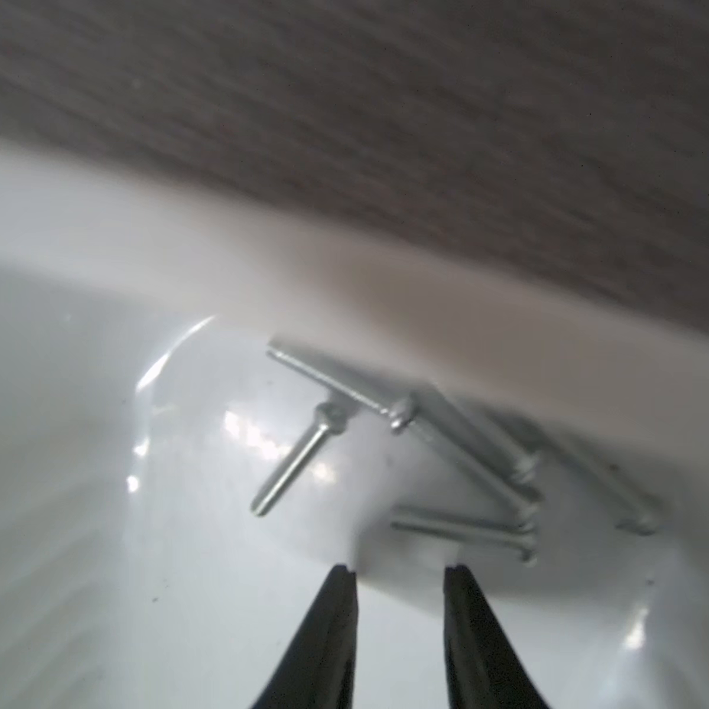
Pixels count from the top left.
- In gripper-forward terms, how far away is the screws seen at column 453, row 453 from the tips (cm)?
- 0.9cm
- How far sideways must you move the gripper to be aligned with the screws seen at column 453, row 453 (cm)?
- 0.9cm to the right
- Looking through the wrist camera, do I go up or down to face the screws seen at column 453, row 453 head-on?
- up
